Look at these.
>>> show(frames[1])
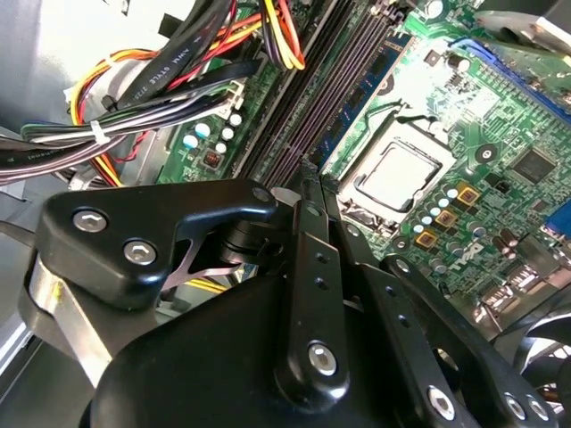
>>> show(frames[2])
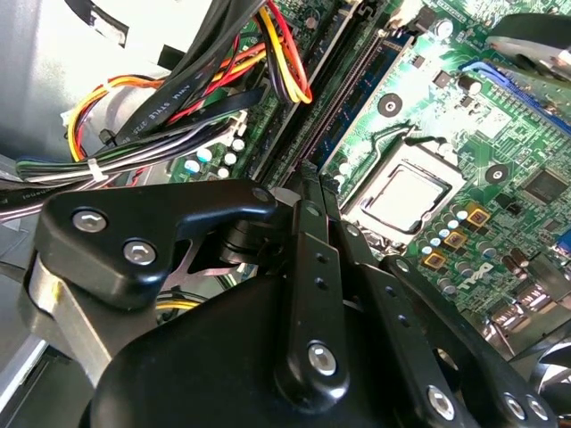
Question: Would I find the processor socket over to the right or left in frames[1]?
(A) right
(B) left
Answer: (A)

